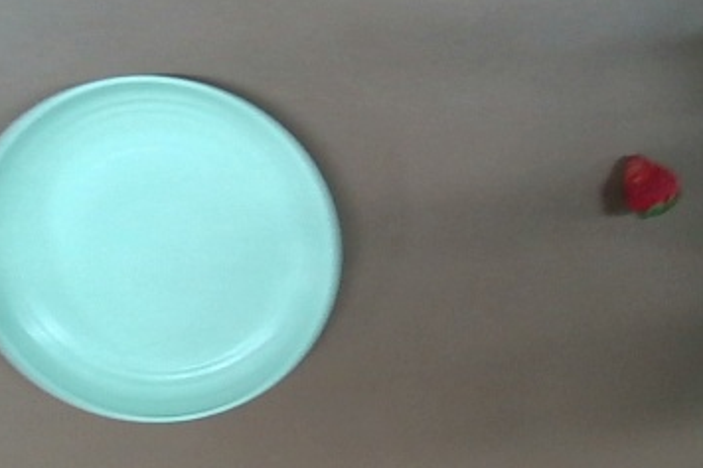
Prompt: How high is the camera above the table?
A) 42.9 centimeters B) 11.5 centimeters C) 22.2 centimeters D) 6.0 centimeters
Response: A)

